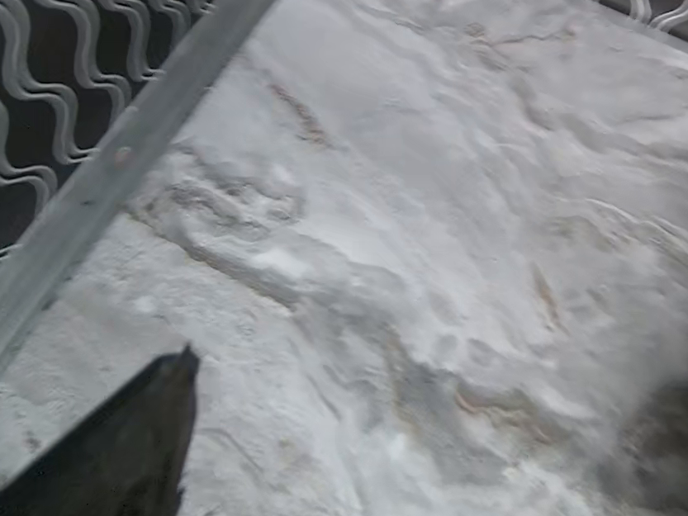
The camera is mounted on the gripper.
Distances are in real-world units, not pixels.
The estimated distance from point x=577, y=101 to point x=57, y=343 is 414 mm.
Point x=577, y=101 is more remote from the camera than point x=78, y=13 by 71 mm.
In camera coordinates, point x=57, y=343 has a depth of 388 mm.
Point x=299, y=68 appears at a camera distance of 464 mm.
The distance from the camera to point x=32, y=144 is 402 mm.
The distance from the camera to point x=607, y=179 is 426 mm.
Point x=21, y=11 sits 346 mm from the camera.
